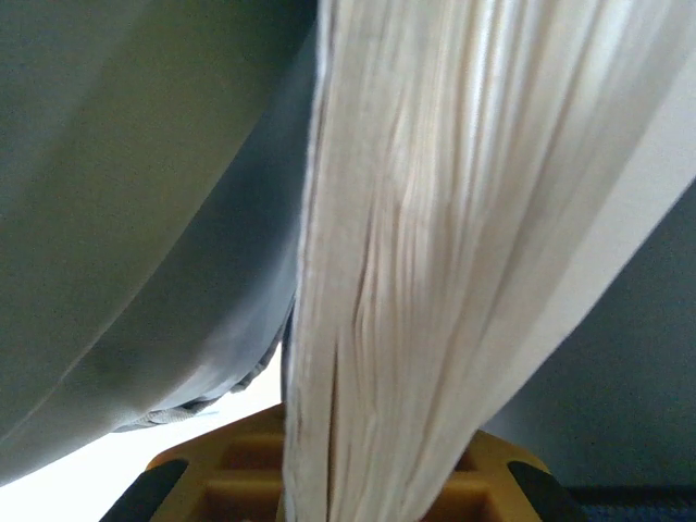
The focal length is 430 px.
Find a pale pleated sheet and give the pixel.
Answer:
[435, 218]

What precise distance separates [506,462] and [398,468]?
1.9 cm

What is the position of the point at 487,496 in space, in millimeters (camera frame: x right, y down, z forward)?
(19, 32, 58)

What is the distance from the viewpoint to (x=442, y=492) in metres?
0.059

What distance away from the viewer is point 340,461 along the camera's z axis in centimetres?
5.6

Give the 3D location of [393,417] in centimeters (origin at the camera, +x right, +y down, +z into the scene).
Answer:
(0.6, 2.1, 5.5)

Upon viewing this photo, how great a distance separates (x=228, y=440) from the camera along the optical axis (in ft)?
0.229

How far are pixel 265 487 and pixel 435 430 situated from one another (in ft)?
0.082

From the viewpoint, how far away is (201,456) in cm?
6.5

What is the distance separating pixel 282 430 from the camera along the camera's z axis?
2.86 inches

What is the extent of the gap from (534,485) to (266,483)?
3.7cm

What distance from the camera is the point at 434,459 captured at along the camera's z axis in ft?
0.187

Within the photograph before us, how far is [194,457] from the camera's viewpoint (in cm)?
6.5

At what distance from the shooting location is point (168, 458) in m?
0.065

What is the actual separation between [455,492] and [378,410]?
0.057 feet
